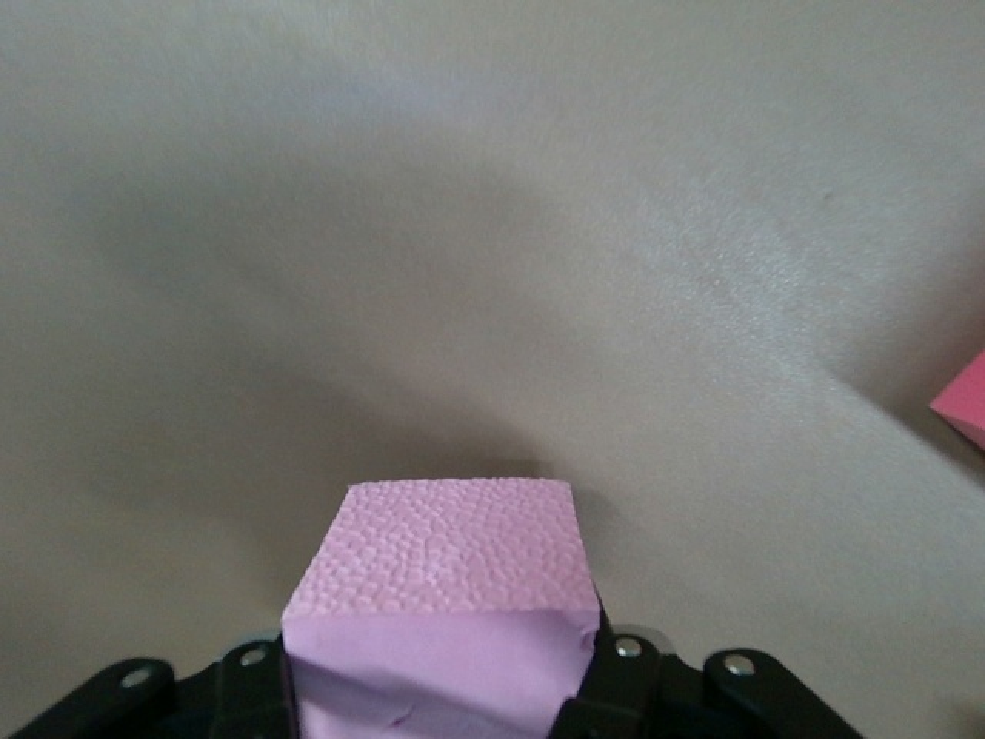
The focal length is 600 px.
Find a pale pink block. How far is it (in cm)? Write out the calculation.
Pixel: (442, 611)
Edges: (287, 608), (597, 608)
Span in the image = 597 - 287 = 310 px
True span ≈ 5.8 cm
Depth = focal length * true span / span in the image = 600 * 5.8 / 310 = 11.2 cm
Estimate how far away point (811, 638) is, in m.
0.185
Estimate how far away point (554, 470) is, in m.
0.178
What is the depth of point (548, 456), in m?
0.177
